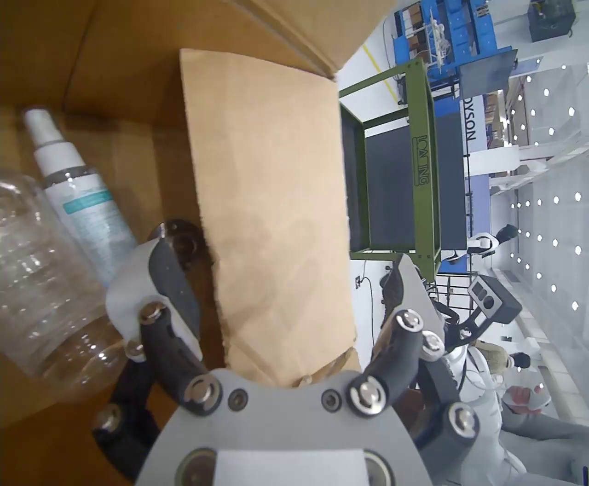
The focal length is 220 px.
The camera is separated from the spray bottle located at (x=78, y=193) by 139mm.
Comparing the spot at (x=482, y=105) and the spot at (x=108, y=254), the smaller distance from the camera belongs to the spot at (x=108, y=254).
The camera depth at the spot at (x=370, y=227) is 1227mm.
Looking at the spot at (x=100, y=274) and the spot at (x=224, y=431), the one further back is the spot at (x=100, y=274).
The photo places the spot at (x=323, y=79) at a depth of 170mm.
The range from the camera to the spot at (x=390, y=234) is 1164mm.
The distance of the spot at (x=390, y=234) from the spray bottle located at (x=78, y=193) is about 1238mm.
